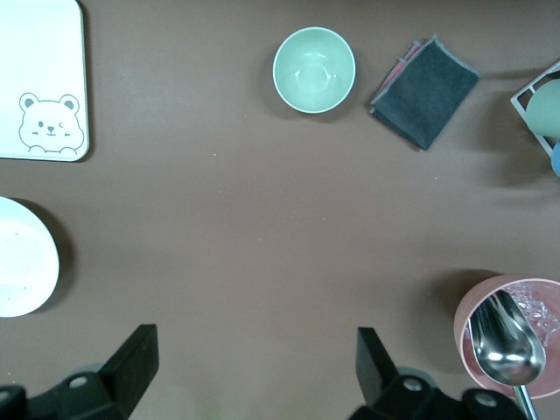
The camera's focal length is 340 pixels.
Q1. Could you estimate how far point (457, 24) is from the camera? Round it.
A1. 52 cm

Q2. I'm wondering how far point (457, 24) is from point (496, 346). Round it.
A2. 51 cm

Q3. Which of these two is further from the camera: point (446, 314), point (115, 398)?
A3. point (446, 314)

Q4. What's the distance from my viewpoint to point (170, 26)? Round it.
A4. 54 cm

Q5. How far is point (496, 346) from me, looking through this camera? Round it.
A5. 53 cm

